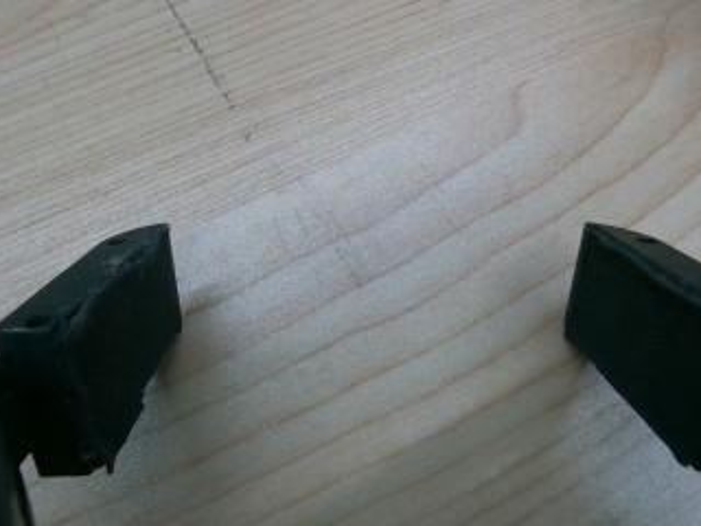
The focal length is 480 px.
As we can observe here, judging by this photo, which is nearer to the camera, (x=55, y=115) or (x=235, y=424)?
(x=235, y=424)

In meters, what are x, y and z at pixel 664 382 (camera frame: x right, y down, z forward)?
(0.046, 0.017, 0.070)

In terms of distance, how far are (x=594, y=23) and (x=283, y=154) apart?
0.328 feet

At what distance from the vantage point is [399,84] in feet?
0.42

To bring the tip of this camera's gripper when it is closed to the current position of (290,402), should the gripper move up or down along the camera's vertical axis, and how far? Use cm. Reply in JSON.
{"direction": "down", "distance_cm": 2.5}

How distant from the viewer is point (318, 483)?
0.286ft

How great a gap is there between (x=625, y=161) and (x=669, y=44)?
46 mm

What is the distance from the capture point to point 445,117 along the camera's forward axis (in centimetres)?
12.3

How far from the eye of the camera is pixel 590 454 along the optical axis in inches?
3.58

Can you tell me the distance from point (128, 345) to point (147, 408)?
2.4 centimetres

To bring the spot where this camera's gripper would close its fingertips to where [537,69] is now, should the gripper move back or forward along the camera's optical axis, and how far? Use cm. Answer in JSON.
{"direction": "forward", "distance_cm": 1.9}

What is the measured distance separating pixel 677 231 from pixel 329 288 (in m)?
0.08

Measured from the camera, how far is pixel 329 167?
116mm

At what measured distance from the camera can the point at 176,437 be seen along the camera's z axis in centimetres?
9.0

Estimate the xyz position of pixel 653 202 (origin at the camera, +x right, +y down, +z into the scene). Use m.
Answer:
(0.072, -0.014, 0.114)

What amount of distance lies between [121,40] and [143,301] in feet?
0.30

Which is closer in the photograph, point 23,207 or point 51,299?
point 51,299

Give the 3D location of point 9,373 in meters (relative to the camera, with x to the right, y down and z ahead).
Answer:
(-0.043, 0.014, 0.059)

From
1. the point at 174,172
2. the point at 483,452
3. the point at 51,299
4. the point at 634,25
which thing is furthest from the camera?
the point at 634,25

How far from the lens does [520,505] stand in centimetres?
8.7

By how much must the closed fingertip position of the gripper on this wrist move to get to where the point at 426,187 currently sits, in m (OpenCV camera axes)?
(0.010, -0.020, 0.002)

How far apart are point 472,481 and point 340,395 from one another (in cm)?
2.9

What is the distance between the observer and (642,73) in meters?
0.13

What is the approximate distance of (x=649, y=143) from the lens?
0.399ft

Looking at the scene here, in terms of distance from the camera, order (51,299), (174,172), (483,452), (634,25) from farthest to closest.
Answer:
(634,25) → (174,172) → (483,452) → (51,299)

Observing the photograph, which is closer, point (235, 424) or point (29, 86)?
point (235, 424)

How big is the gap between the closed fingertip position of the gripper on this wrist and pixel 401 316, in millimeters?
15
